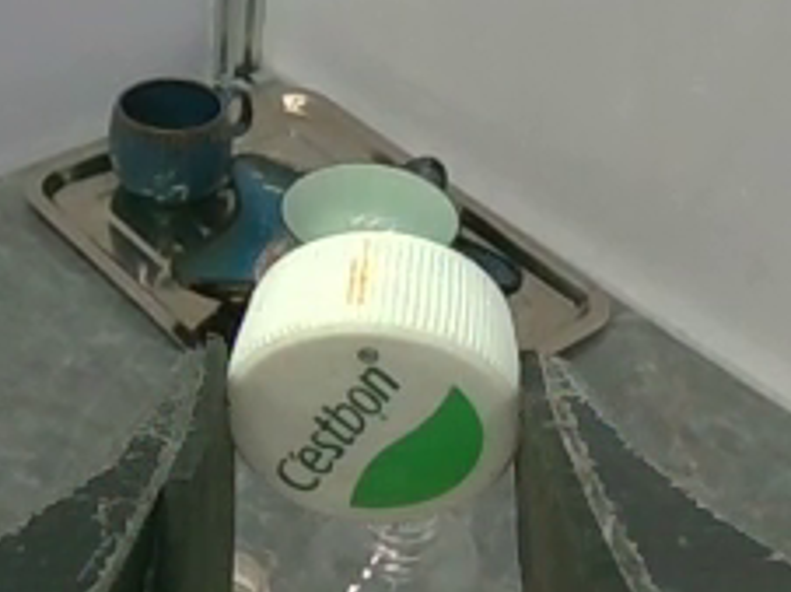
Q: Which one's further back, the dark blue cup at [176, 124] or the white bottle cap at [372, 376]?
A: The dark blue cup
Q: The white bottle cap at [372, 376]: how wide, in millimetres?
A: About 28 mm
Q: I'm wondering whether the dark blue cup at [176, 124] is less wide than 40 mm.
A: No
